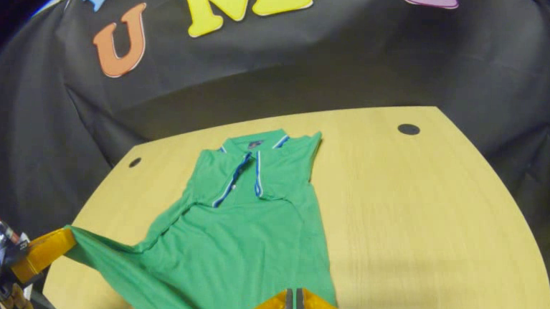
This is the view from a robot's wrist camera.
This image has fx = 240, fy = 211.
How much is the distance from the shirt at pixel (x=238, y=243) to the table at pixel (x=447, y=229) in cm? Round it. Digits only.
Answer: 30
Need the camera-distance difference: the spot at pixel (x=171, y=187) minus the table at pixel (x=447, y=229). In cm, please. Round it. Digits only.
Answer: 26
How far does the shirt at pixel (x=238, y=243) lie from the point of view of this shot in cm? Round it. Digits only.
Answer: 31
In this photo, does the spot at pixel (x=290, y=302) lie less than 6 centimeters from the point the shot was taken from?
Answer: No
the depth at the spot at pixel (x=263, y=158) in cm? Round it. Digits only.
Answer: 49
